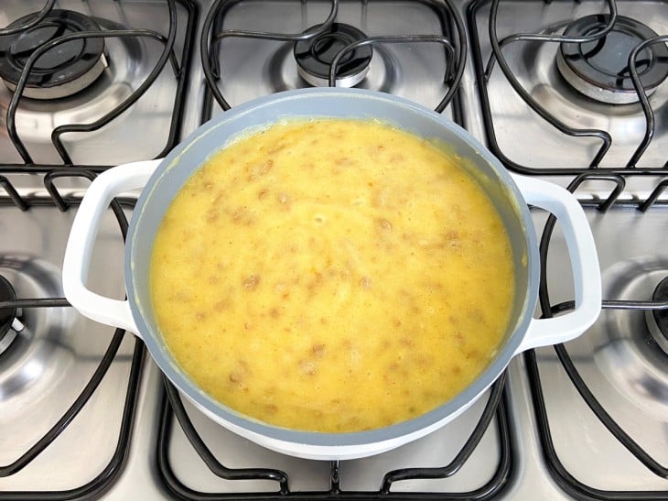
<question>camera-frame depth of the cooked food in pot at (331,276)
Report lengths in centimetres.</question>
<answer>61.0</answer>
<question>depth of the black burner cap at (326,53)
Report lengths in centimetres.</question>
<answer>72.9</answer>
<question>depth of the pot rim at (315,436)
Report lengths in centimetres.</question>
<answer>51.1</answer>
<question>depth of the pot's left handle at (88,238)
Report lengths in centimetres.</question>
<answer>55.8</answer>
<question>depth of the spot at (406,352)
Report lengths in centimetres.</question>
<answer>58.4</answer>
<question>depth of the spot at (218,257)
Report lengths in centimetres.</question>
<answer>61.8</answer>
